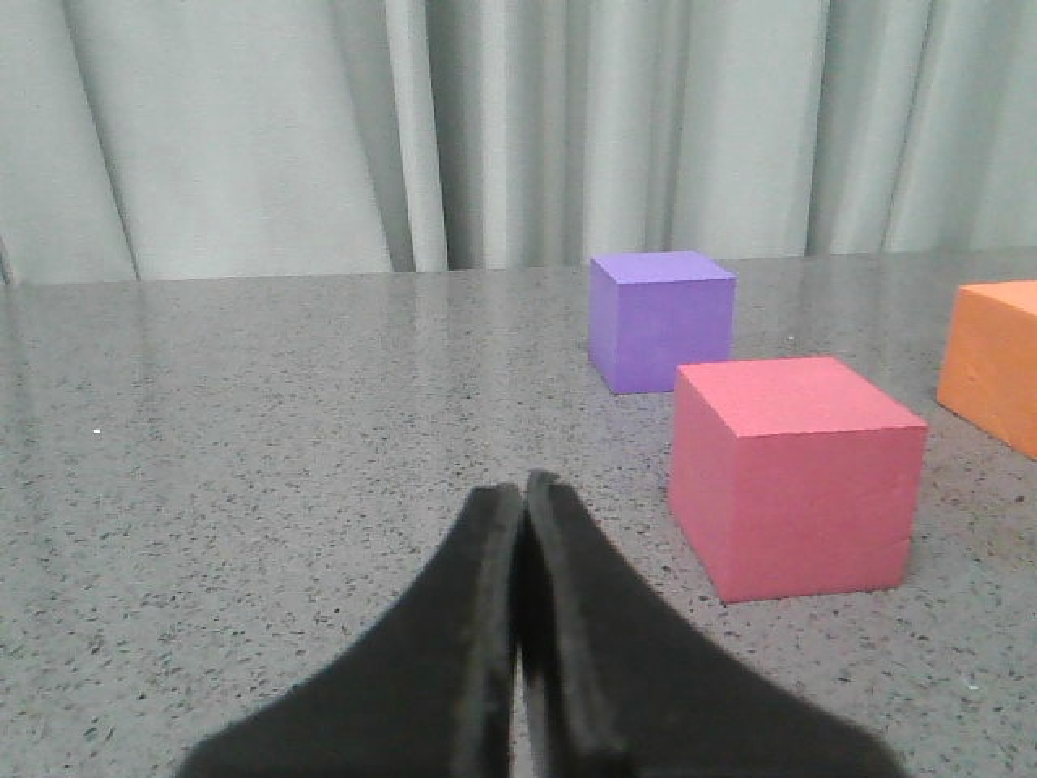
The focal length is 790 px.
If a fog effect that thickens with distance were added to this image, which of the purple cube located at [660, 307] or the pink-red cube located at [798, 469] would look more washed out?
The purple cube.
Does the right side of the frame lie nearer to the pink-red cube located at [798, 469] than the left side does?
Yes.
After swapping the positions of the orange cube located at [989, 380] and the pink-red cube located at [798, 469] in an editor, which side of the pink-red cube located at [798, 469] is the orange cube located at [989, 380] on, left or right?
Left.
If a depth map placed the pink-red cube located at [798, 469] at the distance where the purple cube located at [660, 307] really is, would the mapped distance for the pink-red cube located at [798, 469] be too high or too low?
Too high.
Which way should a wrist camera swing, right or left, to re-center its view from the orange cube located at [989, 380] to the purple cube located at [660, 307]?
Left.
